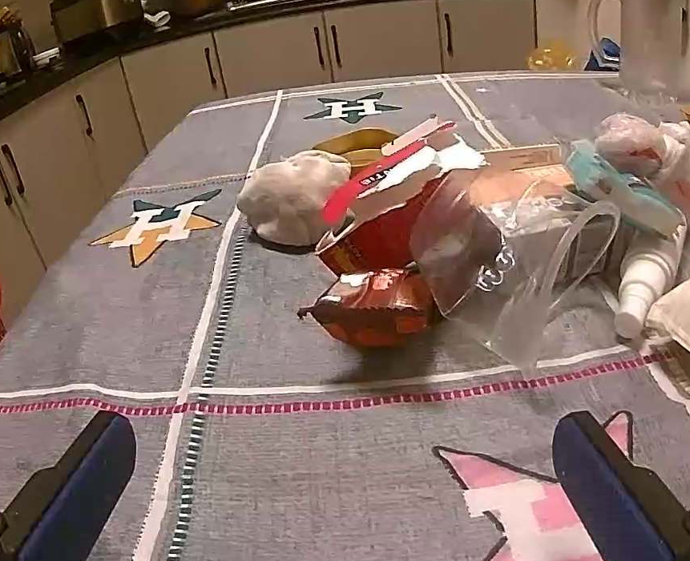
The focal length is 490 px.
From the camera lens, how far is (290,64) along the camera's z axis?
1.503m

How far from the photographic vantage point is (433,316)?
0.754ft

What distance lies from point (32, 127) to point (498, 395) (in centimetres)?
126.9

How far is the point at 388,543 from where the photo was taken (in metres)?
0.142

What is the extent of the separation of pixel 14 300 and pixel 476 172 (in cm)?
110.3

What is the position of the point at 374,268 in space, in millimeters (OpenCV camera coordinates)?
(13, -5, 218)

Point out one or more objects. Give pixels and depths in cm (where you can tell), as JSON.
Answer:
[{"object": "clear cup", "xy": [518, 268]}, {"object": "grey wad", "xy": [290, 200], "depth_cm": 27.4}, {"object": "white bottle", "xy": [647, 284], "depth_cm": 19.6}, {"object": "orange snack wrapper", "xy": [374, 304], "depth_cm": 18.5}]

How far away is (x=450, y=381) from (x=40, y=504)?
161 mm

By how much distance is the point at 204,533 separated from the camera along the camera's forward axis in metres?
0.149

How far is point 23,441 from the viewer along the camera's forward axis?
0.183 metres

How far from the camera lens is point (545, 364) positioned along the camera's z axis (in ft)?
0.642

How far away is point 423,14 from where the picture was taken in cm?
139.8

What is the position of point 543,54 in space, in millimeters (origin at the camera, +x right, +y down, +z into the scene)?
(444, -501, 953)

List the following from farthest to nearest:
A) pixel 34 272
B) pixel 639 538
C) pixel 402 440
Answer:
pixel 34 272 → pixel 402 440 → pixel 639 538

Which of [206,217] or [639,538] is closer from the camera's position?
[639,538]

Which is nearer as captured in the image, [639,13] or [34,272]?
[639,13]

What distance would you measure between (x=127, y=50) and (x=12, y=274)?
0.931m

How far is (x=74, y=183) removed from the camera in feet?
4.010
